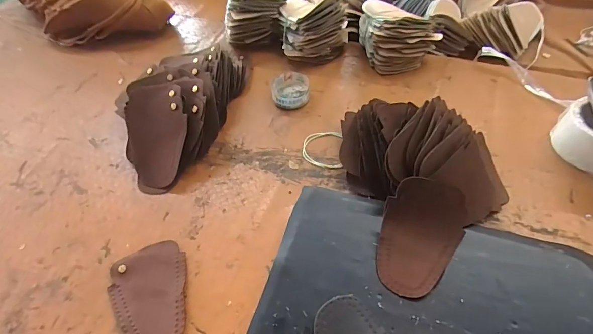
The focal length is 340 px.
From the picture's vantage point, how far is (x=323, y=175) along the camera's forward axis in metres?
0.483

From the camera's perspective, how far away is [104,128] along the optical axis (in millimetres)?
558

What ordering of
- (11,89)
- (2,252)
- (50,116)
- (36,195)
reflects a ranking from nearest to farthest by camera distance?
(2,252)
(36,195)
(50,116)
(11,89)

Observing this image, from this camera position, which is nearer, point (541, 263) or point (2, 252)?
point (541, 263)

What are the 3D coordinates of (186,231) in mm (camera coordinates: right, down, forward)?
(-142, 82, 437)

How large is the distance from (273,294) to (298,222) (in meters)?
0.093

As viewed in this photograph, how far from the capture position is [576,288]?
1.151 ft

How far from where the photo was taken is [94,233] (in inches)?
17.45

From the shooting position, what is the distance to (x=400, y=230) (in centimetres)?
38.5

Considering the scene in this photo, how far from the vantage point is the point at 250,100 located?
591 millimetres

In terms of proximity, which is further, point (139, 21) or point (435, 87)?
point (139, 21)

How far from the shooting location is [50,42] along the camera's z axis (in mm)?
734

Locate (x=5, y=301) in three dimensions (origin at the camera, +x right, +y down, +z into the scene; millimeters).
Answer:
(-334, 154, 391)

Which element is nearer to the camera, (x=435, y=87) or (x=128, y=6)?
(x=435, y=87)

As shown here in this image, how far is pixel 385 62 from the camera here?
60.0 cm

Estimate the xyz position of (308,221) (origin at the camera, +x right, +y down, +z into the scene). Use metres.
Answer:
(0.015, 0.067, 0.420)

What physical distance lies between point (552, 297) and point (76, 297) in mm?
518

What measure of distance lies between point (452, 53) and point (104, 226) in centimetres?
67.8

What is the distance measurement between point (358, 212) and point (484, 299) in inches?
6.24

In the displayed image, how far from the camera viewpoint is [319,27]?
0.599 meters

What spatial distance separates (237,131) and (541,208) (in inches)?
17.28

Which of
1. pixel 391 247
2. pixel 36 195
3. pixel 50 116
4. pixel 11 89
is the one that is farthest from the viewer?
pixel 11 89

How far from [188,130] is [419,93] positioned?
38.8 cm
